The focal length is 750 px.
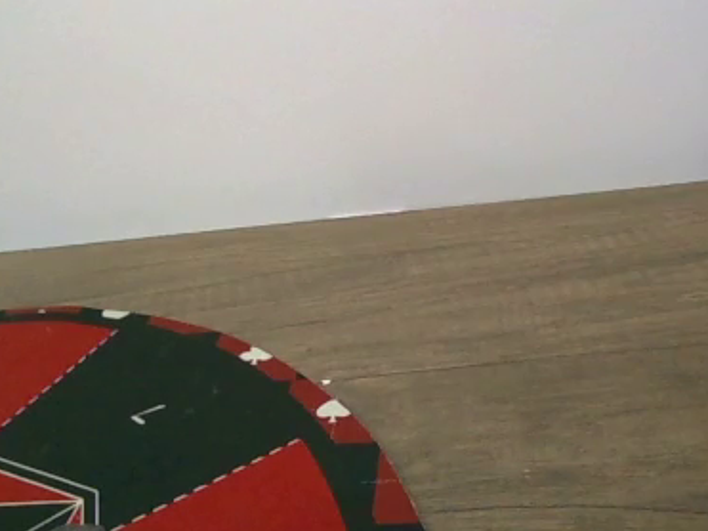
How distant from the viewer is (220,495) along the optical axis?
27.5 cm

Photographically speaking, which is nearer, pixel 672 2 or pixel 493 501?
pixel 493 501

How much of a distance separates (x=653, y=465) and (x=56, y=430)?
241mm

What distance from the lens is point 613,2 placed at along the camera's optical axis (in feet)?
1.428

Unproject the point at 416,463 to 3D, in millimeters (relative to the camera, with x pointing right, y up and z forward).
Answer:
(24, -75, 277)

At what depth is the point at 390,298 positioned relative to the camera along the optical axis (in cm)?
38.4

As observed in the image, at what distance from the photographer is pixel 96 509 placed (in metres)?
0.278

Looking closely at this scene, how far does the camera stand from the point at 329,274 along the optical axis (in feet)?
1.363

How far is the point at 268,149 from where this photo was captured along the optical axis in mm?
491

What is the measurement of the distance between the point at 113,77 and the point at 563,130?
0.920ft

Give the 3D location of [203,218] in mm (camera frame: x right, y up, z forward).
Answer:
(-100, 31, 518)

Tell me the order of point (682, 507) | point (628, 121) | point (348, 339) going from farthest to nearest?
point (628, 121) → point (348, 339) → point (682, 507)

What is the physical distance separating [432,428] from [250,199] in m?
0.262

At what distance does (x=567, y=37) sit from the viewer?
0.447 m

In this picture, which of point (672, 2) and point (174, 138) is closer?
point (672, 2)

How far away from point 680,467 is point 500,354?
0.097 m

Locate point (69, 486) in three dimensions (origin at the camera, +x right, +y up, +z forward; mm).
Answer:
(-107, -84, 292)

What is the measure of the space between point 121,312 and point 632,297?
26.3cm

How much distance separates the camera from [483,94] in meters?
0.468

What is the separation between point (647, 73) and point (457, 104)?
12.2cm

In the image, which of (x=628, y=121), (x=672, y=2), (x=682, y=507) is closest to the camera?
(x=682, y=507)

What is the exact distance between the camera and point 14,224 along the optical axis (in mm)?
522
